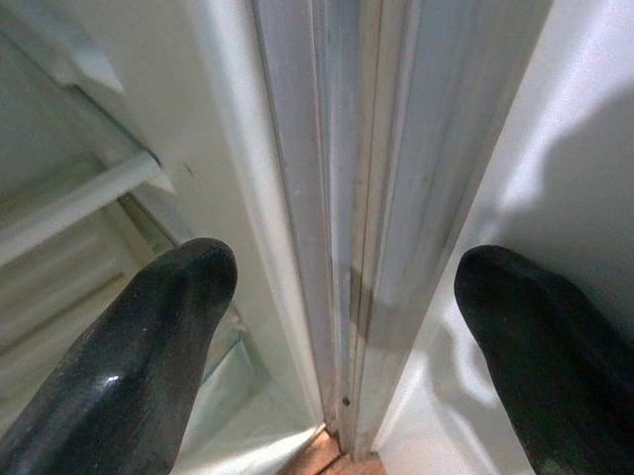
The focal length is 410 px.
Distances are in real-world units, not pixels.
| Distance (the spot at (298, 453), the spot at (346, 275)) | 18.3 inches |
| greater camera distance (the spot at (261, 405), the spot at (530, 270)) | the spot at (261, 405) |
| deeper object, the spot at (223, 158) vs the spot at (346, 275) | the spot at (346, 275) |
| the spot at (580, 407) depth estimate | 2.4 inches |
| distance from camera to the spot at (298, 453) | 21.0 inches |
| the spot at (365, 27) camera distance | 3.0 inches |
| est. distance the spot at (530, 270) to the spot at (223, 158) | 3.2 inches |
